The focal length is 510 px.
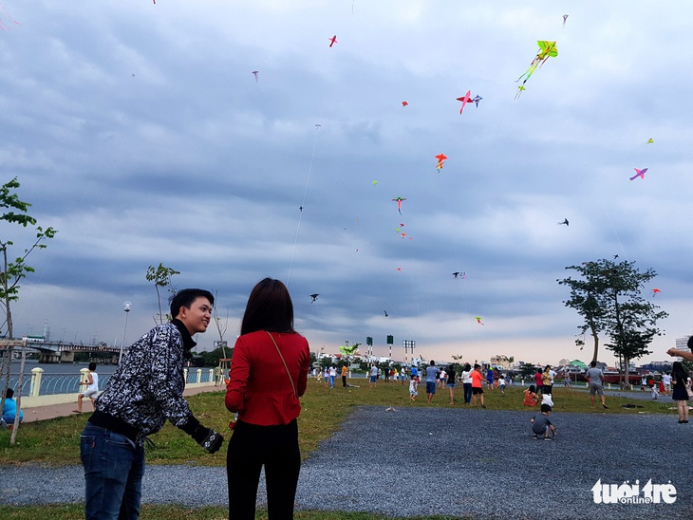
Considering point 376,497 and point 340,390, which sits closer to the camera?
point 376,497

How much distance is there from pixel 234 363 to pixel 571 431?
1240cm

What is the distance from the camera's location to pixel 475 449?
973cm

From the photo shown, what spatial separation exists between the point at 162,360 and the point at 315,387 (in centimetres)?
3117

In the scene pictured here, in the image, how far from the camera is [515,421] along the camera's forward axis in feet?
49.1

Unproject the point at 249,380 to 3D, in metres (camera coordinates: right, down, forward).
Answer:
(-0.57, 0.70, 2.96)

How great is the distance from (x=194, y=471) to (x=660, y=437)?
10.8m

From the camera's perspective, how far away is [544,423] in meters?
11.2

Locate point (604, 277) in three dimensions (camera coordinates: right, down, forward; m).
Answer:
(22.55, 1.54, 44.56)

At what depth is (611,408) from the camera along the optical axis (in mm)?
20781

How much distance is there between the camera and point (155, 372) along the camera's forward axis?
269 cm

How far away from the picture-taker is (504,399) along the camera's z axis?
24.7 meters

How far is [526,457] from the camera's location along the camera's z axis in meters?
8.86

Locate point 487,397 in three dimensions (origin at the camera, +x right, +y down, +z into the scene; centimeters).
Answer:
(745, 725, 2694)

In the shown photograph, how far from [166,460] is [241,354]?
627 centimetres

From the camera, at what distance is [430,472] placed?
7.50 meters

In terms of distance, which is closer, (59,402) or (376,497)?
(376,497)

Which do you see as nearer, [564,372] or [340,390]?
[340,390]

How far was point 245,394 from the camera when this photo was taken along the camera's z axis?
293cm

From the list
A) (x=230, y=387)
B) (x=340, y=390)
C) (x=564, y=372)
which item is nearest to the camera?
(x=230, y=387)

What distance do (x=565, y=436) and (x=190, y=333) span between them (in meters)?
11.2

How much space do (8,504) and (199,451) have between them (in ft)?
12.5

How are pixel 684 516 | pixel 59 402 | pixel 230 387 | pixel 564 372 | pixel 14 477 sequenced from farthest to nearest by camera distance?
pixel 564 372
pixel 59 402
pixel 14 477
pixel 684 516
pixel 230 387
